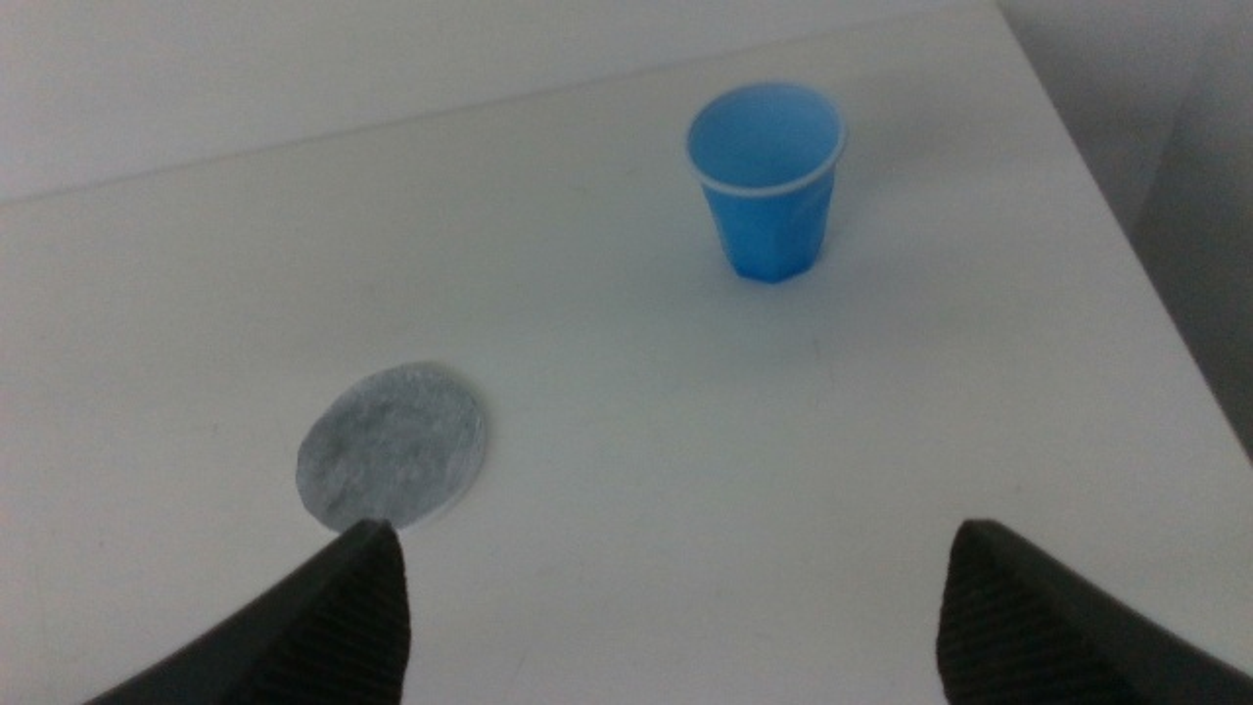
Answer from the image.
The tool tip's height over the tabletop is 0.224 meters.
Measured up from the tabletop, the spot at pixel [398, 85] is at 0.031 meters.
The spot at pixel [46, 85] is 0.083 meters above the tabletop.
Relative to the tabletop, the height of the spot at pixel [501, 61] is 0.031 meters.
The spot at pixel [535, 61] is 0.026 meters above the tabletop.
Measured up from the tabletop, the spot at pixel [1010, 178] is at 0.000 meters.
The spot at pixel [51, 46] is 0.105 meters above the tabletop.
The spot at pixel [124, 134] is 0.039 meters above the tabletop.
